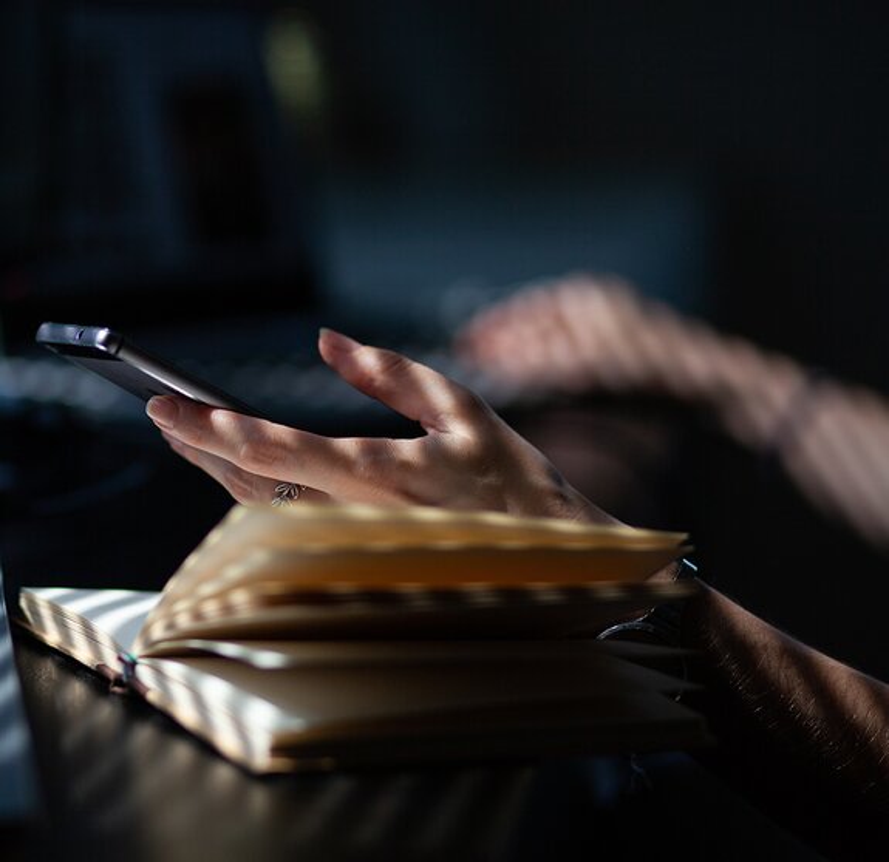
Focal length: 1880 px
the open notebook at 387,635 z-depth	0.512 metres
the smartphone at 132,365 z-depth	0.561 metres
